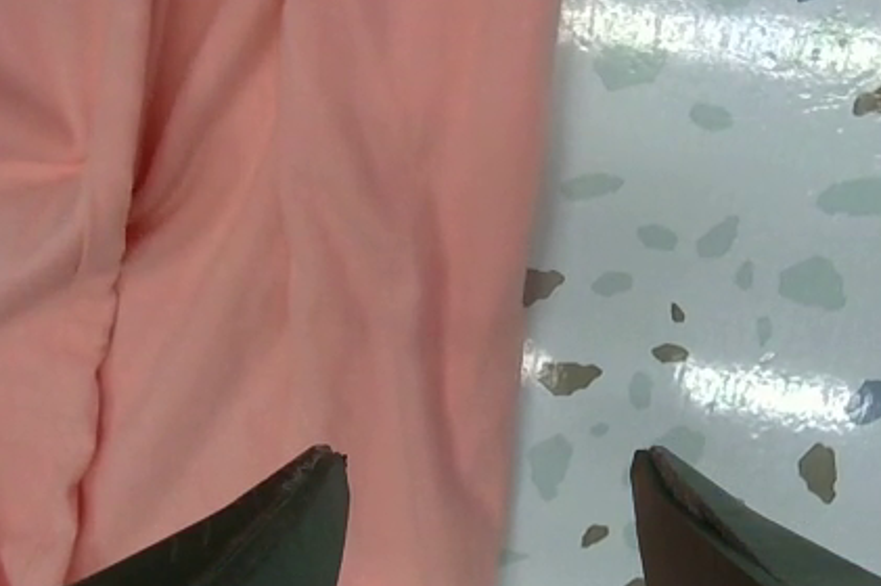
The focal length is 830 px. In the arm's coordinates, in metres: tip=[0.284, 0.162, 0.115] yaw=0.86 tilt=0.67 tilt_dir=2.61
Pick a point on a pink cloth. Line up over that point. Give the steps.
Pink cloth: pixel (195, 114)
Spot straight below the gripper: (537, 351)
Error right in the picture ≈ -0.102 m
Error up in the picture ≈ 0.071 m
Picture right, in the arm's axes = (cos(yaw), sin(yaw)) = (cos(0.86), sin(0.86)) = (0.652, 0.758)
Picture up, in the arm's axes = (-sin(yaw), cos(yaw)) = (-0.758, 0.652)
Move = error right · picture right + error up · picture up = -0.102 · (0.652, 0.758) + 0.071 · (-0.758, 0.652) = (-0.120, -0.031) m
New position = tip + move = (0.284, 0.162) + (-0.120, -0.031) = (0.164, 0.131) m
Distance to move = √((-0.120)² + (-0.031)²) = 0.124 m
Lined up before moving (within 0.02 m)? 0.124 ≥ 0.02, so no
